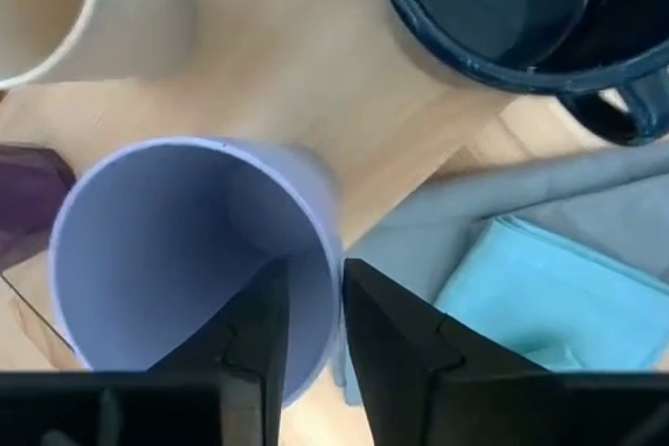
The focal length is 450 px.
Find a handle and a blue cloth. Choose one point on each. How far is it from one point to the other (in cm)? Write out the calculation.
Handle: pixel (651, 93), depth ≈ 13.6 cm
Blue cloth: pixel (555, 300), depth ≈ 24.5 cm
Offset in the image plane ≈ 9.6 cm
Depth offset = 24.5 - 13.6 = 10.9 cm
Straight-line distance = sqrt(offset in the image plane^2 + depth offset^2) = sqrt(9.6^2 + 10.9^2) = 14.5 cm
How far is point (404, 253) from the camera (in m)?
0.264
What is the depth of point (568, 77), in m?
0.120
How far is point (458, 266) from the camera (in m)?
0.253
